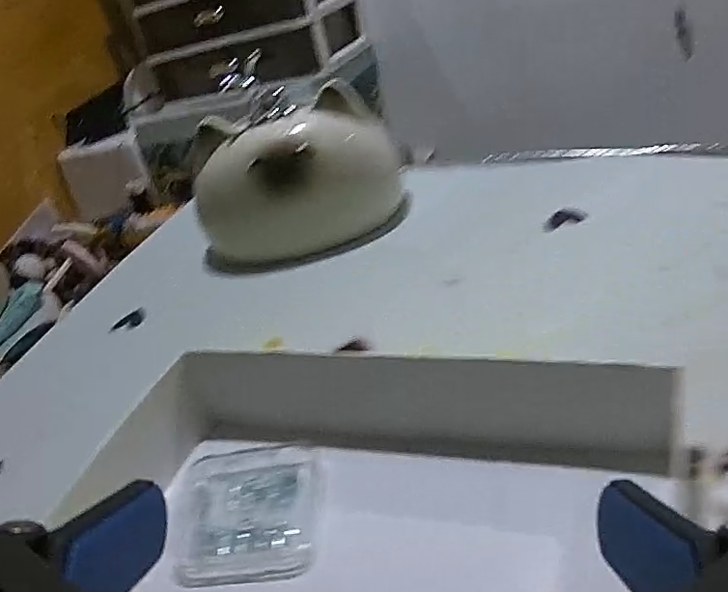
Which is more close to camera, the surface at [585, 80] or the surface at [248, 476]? The surface at [248, 476]
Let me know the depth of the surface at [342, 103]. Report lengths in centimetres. Approx. 54.8 cm
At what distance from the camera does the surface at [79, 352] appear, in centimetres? Approx. 54.3 cm
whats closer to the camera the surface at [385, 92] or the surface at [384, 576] The surface at [384, 576]
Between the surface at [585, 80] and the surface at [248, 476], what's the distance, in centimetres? Approx. 98.2 cm
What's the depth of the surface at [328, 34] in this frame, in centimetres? Approx. 109.0 cm
